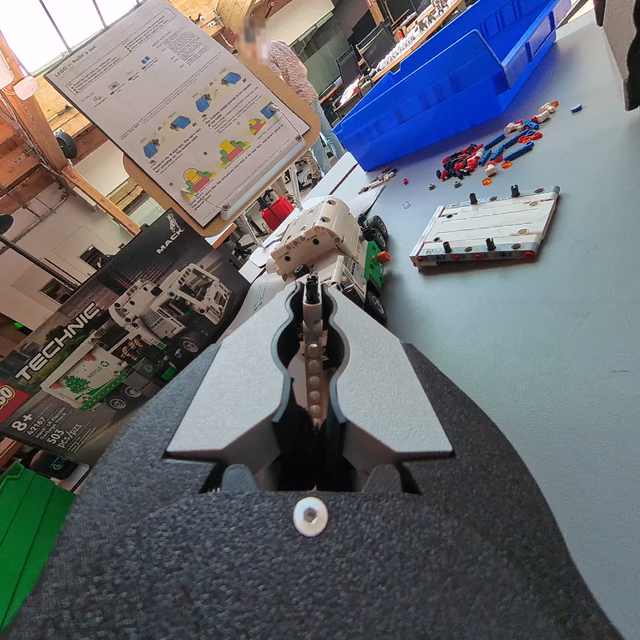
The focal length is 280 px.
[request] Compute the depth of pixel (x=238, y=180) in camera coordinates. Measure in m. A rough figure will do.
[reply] The distance from the camera to pixel (x=238, y=180) is 0.52 metres.
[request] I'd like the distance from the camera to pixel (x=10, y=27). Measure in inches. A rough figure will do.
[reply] Pixel (x=10, y=27) is at a depth of 167 inches.
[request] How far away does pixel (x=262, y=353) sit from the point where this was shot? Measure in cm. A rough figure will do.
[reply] From the viewpoint of this photo, pixel (x=262, y=353) is 9 centimetres away.
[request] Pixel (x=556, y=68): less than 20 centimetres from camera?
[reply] No
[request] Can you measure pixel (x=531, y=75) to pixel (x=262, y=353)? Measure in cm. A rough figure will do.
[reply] The actual distance between pixel (x=531, y=75) and pixel (x=262, y=353) is close to 56 centimetres.
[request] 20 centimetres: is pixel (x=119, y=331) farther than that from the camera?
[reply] Yes
